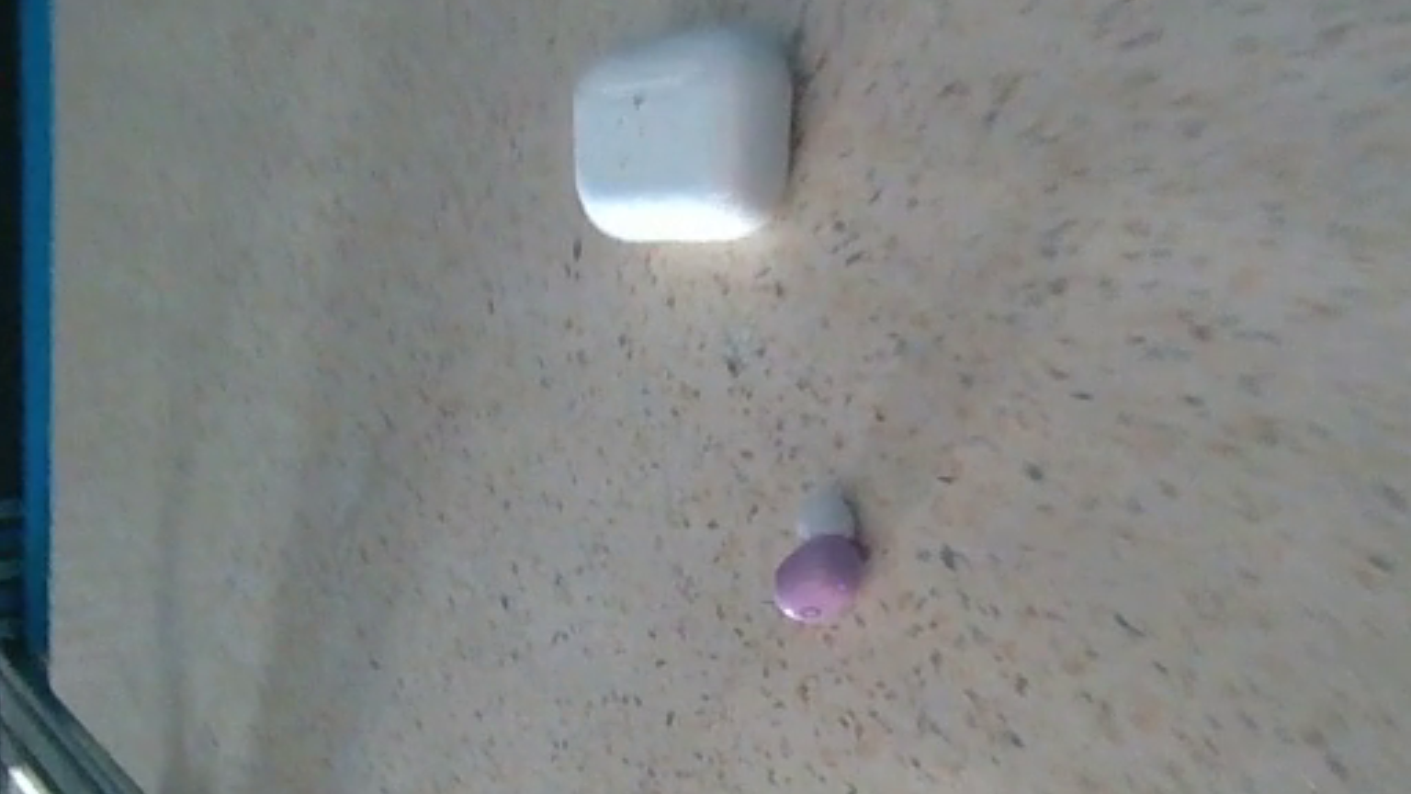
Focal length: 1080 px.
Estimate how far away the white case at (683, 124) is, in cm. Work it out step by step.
Real size ≈ 4.4 cm
Endpoints: (683, 31), (683, 241)
Apparent size = 241 - 31 = 210 px
Distance = focal length × real size / apparent size = 1080 × 4.4 / 210 = 22.6 cm
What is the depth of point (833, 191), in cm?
23.2
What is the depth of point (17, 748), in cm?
62.8
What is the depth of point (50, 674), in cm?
58.0
